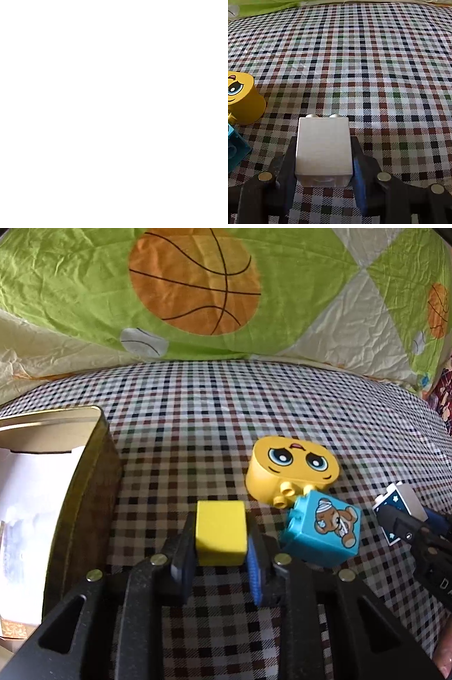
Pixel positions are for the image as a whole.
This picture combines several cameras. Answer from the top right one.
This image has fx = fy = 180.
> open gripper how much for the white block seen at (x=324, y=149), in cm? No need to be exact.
3 centimeters
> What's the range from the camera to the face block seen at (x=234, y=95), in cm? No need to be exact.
14 centimeters
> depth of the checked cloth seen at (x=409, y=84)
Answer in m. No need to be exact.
0.16 meters
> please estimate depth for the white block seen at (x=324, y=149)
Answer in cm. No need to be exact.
10 centimeters
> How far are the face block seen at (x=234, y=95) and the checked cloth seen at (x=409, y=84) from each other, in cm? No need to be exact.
16 centimeters
